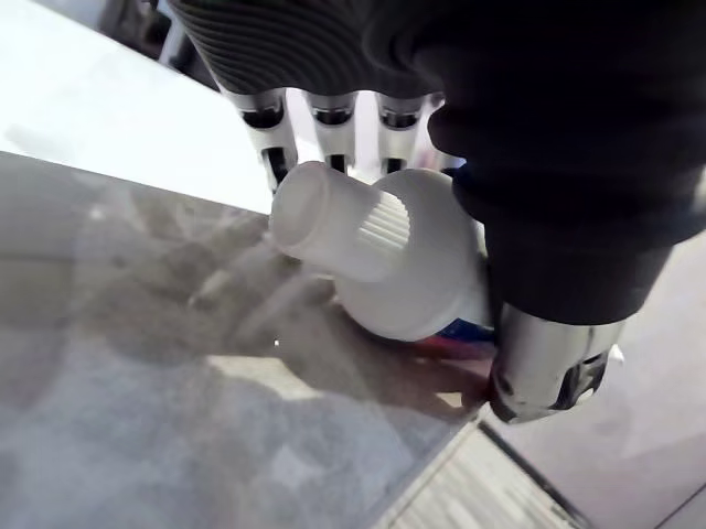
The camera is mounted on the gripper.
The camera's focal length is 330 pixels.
Tell me the distance between the camera and the spot at 305,197. Measure in cm. Digits only.
=> 7.3
Checking: how far is the white cap at 332,220 from my camera right now? Measure in cm. Digits only.
=> 7.1
What's the depth of the spot at 613,272 in this frame? Measure in cm. Digits only.
=> 5.6
Compute the depth of the spot at 242,335 in camera coordinates. Measure in cm. Digits only.
=> 10.4
which is deeper the spot at 295,393 or the spot at 196,228
=> spot at 196,228
Farther one, the spot at 67,177 or the spot at 314,376?
=> spot at 67,177
Taking depth into account, what's the distance between the white cap at 332,220 and the spot at 242,335? Measure in cm. Digits only.
=> 5.5
